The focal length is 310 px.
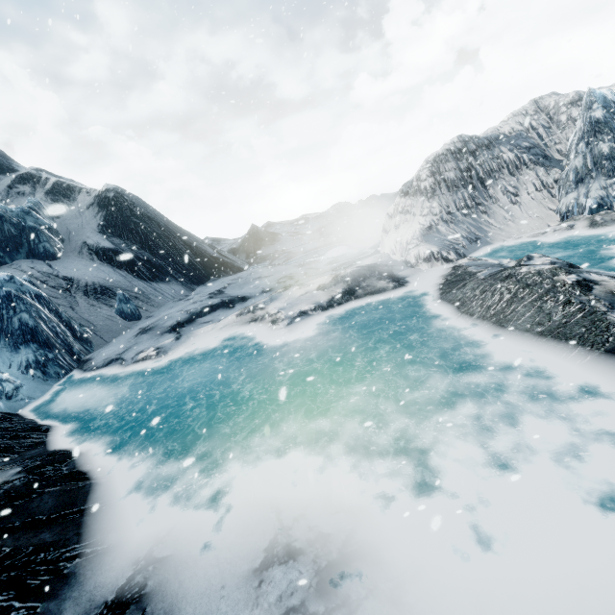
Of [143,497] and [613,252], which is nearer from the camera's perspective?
[143,497]

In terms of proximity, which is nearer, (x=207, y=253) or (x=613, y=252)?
(x=613, y=252)

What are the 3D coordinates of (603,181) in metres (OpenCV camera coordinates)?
(12.51, -5.33, 12.98)

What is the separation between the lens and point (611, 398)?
4.78 meters

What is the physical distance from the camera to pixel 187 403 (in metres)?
8.94

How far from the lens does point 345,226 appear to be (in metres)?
39.1

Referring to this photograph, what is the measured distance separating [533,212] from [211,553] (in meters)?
18.0

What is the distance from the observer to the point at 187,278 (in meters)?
25.8

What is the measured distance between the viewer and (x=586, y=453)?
4180 mm

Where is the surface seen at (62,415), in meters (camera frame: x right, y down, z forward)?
(-8.45, 3.74, 10.62)

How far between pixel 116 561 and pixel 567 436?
6.83 metres

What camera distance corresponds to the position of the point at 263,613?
3.33m

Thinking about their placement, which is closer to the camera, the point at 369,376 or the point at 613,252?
the point at 369,376

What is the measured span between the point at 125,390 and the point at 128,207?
21326 mm

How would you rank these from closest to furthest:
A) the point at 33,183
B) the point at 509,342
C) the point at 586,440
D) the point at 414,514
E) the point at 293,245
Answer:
the point at 414,514 → the point at 586,440 → the point at 509,342 → the point at 33,183 → the point at 293,245

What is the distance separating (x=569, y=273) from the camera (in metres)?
7.20

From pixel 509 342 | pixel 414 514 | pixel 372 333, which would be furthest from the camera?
pixel 372 333

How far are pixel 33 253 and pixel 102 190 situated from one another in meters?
8.98

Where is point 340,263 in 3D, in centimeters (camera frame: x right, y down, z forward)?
(213, -281, 1973)

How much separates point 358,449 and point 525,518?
243 cm

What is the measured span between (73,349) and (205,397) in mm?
11229

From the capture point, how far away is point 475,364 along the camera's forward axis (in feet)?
21.8

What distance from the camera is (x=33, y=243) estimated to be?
2138 cm
